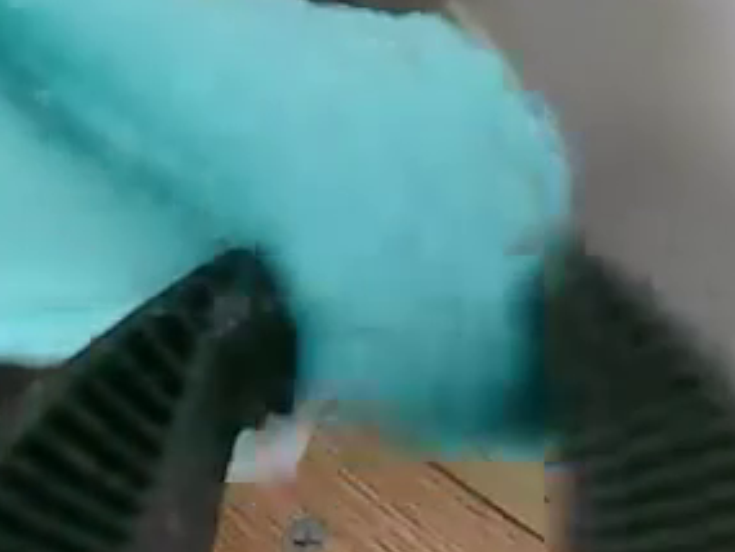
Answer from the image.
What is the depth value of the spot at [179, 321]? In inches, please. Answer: The depth is 4.7 in.
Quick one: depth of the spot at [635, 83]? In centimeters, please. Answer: It's about 71.8 cm away.
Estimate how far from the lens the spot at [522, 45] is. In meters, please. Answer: The spot at [522, 45] sits about 0.784 m away.
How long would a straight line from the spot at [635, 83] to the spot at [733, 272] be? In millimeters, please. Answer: approx 183 mm
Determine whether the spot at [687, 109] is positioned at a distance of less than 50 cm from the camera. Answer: nope
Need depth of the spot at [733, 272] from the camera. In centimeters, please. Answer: Around 82.9 cm.
